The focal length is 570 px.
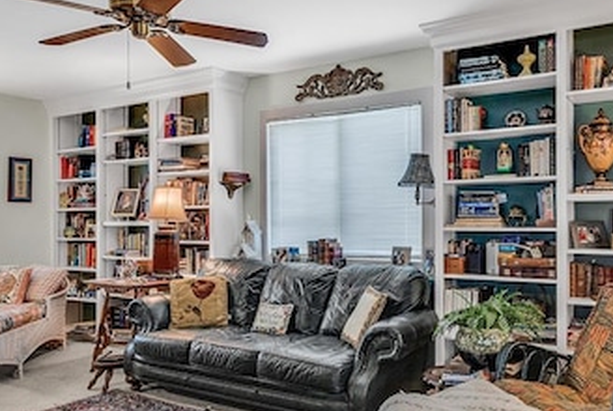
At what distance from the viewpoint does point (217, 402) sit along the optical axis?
150 inches

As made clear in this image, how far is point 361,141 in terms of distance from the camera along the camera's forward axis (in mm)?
4665

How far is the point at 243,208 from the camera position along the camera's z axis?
210 inches

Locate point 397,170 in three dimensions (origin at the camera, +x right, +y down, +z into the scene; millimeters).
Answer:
(730, -267, 4474)

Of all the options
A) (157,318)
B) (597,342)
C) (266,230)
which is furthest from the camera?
(266,230)

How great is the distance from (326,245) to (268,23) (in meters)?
1.76

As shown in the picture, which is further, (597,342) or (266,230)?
(266,230)

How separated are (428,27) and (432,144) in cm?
84

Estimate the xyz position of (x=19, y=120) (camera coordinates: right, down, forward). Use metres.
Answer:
(-2.95, -0.86, 6.44)

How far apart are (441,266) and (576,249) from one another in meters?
0.88

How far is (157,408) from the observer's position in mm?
3736

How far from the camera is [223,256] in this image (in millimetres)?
5198

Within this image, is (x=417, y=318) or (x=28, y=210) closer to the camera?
(x=417, y=318)

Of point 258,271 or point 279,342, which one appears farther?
point 258,271

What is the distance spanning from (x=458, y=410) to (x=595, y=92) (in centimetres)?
221

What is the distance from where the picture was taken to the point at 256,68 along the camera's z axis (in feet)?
16.7

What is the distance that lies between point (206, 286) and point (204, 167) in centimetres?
146

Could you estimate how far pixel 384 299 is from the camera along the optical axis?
142 inches

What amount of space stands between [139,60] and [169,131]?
2.63 ft

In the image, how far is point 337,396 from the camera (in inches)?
124

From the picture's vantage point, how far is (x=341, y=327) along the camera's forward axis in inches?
152

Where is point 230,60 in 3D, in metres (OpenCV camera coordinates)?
(-0.59, -1.17, 4.88)

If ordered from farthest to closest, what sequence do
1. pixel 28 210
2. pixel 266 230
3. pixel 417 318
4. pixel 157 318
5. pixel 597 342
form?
pixel 28 210 > pixel 266 230 > pixel 157 318 > pixel 417 318 > pixel 597 342
